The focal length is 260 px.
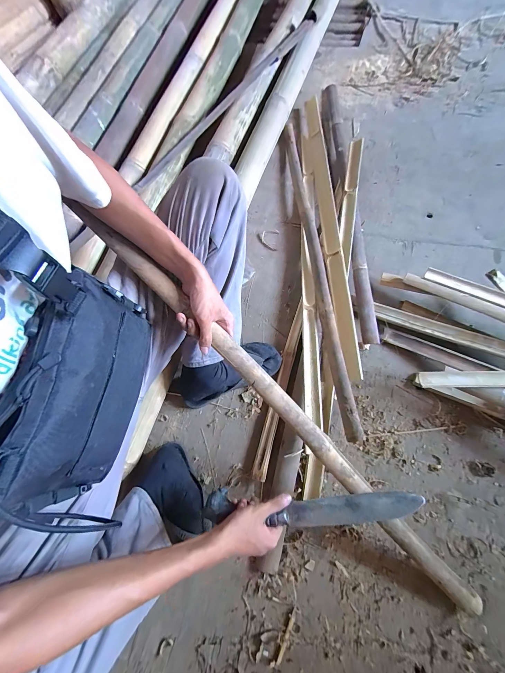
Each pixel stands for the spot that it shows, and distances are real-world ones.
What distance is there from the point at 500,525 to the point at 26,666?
752 mm

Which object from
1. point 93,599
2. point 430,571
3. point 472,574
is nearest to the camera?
point 93,599

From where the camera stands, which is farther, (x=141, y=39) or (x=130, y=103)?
(x=141, y=39)

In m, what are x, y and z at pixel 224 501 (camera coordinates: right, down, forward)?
(-0.045, 0.265, 0.424)

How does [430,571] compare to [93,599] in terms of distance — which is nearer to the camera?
[93,599]

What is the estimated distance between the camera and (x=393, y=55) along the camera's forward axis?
104.3 cm

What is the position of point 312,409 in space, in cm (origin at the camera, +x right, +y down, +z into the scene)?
(12.9, 15.6, 56.1)

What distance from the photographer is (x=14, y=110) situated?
0.750ft

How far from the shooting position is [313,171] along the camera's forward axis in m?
0.842

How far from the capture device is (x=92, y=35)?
1.052 metres

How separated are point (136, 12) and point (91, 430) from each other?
1.821m

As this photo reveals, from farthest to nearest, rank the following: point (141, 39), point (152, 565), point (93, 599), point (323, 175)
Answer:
1. point (141, 39)
2. point (323, 175)
3. point (152, 565)
4. point (93, 599)

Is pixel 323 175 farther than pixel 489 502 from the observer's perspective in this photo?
Yes

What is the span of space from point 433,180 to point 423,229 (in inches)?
8.23

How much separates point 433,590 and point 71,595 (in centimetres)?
60.1

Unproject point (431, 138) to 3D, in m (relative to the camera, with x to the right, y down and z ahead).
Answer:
(0.579, -0.642, 0.852)

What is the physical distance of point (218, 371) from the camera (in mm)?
554

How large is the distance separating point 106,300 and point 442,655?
0.799m

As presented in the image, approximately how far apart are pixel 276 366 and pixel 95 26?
1.557 m

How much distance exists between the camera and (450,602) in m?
0.478

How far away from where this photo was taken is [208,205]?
40.8 centimetres

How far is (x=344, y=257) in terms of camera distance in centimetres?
68.7

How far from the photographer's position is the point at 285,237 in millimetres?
767
